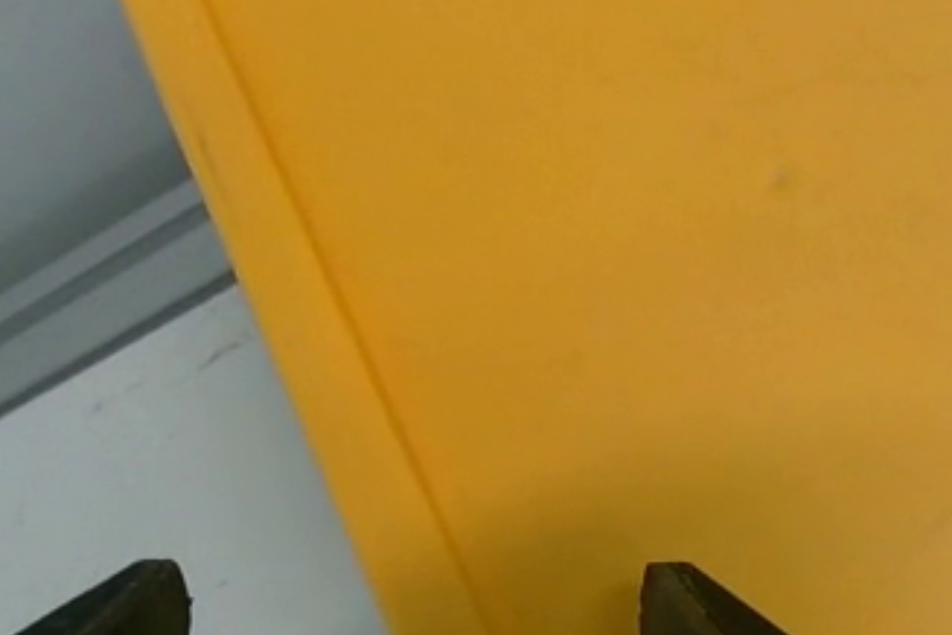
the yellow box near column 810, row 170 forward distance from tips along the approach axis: 48 mm
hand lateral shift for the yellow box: 55 mm to the right
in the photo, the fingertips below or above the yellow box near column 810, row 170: below
